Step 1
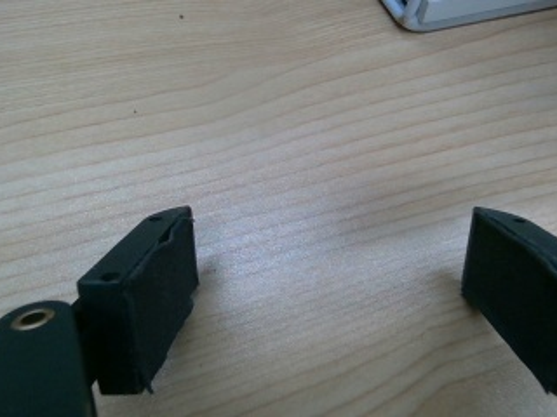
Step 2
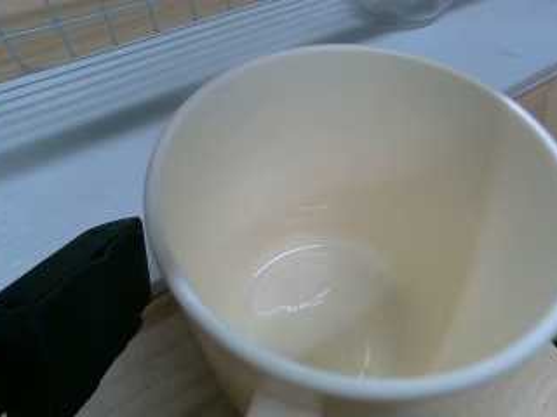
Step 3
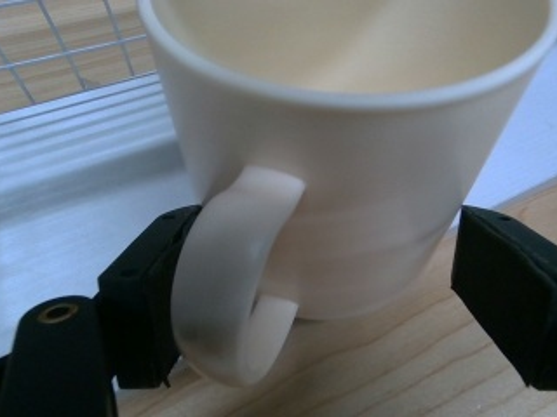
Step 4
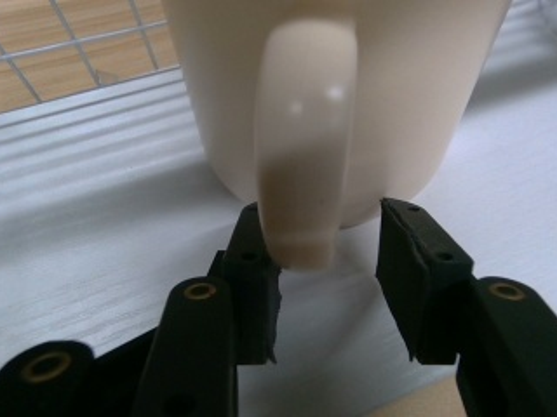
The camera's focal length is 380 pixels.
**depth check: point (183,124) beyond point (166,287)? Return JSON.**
{"result": true}

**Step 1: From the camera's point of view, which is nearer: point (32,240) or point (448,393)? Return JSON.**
{"result": "point (448,393)"}

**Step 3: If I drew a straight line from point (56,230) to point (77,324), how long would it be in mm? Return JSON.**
{"result_mm": 104}

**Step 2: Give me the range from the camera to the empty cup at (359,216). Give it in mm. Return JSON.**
{"result_mm": 134}

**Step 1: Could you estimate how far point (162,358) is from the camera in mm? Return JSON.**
{"result_mm": 75}

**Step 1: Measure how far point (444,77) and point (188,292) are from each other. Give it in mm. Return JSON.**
{"result_mm": 121}

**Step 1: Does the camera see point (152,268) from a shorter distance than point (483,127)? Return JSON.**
{"result": true}

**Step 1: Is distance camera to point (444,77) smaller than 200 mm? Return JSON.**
{"result": true}

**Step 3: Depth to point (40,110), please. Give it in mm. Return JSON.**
{"result_mm": 191}

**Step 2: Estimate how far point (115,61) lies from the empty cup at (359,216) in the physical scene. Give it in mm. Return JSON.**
{"result_mm": 168}

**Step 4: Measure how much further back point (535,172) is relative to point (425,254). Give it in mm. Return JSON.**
{"result_mm": 60}

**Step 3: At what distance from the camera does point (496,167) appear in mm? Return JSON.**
{"result_mm": 165}

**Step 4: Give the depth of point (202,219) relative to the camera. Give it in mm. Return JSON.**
{"result_mm": 127}

